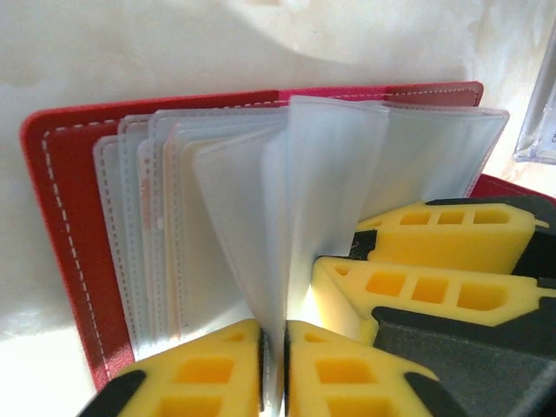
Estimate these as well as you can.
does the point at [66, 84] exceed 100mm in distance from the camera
No.
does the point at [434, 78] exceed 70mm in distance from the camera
Yes.
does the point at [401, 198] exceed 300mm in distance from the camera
No.
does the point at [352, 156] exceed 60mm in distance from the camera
Yes.
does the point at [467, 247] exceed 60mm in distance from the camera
Yes.
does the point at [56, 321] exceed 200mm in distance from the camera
No.
